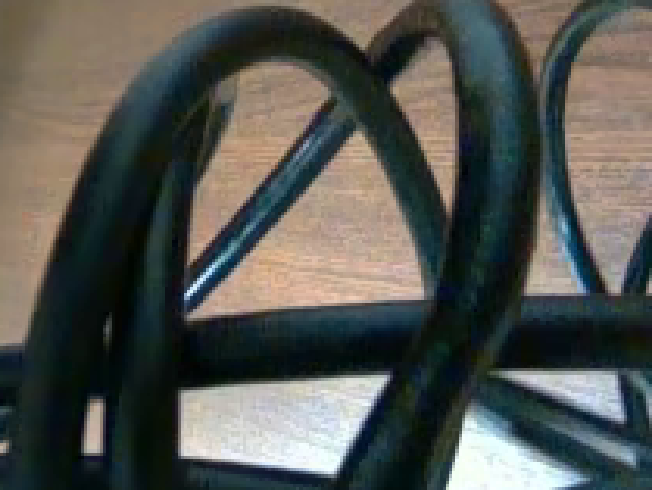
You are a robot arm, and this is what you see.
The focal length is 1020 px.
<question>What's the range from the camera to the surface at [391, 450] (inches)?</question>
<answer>about 3.6 in</answer>
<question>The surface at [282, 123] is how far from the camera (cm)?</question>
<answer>about 44.9 cm</answer>
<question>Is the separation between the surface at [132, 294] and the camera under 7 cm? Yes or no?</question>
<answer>no</answer>
